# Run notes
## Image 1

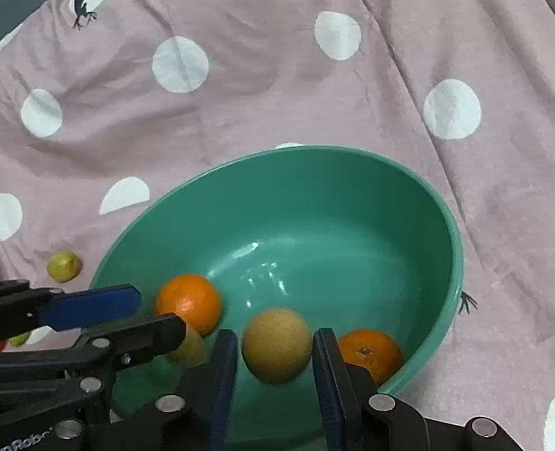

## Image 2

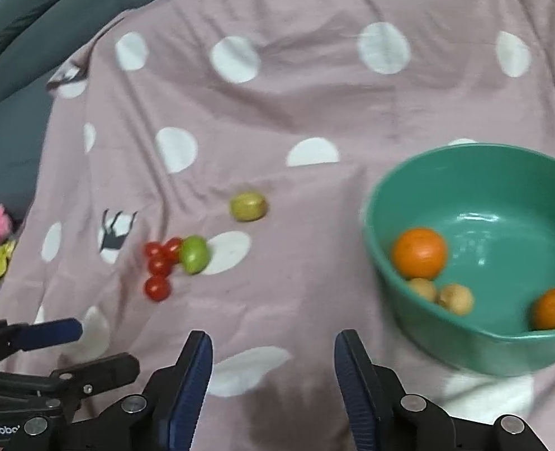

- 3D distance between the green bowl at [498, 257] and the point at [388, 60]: 11.3 in
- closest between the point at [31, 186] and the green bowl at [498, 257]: the green bowl at [498, 257]
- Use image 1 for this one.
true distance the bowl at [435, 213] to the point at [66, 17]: 19.2 in
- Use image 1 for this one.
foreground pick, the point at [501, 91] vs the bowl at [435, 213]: the bowl at [435, 213]
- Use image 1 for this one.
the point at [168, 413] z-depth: 2.7 in
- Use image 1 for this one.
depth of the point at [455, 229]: 5.7 in
